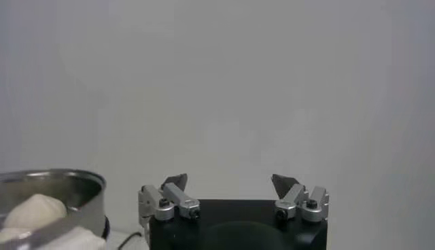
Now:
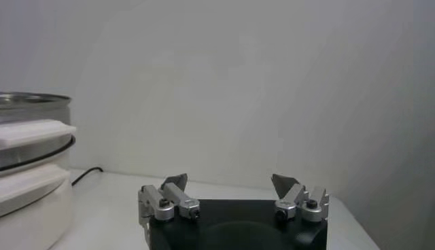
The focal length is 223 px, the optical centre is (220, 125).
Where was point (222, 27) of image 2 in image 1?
[270, 80]
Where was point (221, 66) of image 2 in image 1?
[270, 124]
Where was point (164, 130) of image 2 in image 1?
[207, 195]
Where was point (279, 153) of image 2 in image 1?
[349, 228]
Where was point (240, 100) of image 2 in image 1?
[295, 163]
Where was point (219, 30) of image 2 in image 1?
[266, 84]
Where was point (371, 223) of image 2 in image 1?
out of view
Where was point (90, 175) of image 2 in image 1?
[131, 243]
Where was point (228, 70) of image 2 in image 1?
[278, 128]
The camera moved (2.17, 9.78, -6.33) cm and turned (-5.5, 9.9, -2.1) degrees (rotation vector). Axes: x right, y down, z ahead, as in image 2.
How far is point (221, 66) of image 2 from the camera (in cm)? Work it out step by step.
Match in image 1: (270, 124)
Lens distortion: small
Corrected for the turn = (270, 124) rotated by (5.5, -9.9, 2.1) degrees = (231, 104)
Parallax in y = 104 − 66 = 38 px
Pixels from centre = 104 − 125 = -21 px
Depth = (focal length × move down − pixels from centre × move ahead) ÷ parallax = (223 × 9.78 − (-21) × (-6.33)) ÷ 38 = (2180.94 − 132.93) ÷ 38 = 2048.01 ÷ 38 = 53.9 cm
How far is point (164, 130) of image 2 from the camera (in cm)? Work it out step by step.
Match in image 1: (207, 195)
Lens distortion: small
Corrected for the turn = (207, 195) rotated by (5.5, -9.9, 2.1) degrees = (166, 172)
Parallax in y = 172 − 130 = 42 px
Pixels from centre = 172 − 125 = 47 px
Depth = (focal length × move down − pixels from centre × move ahead) ÷ parallax = (223 × 9.78 − 47 × (-6.33)) ÷ 42 = (2180.94 − (-297.51)) ÷ 42 = 2478.45 ÷ 42 = 59.0 cm
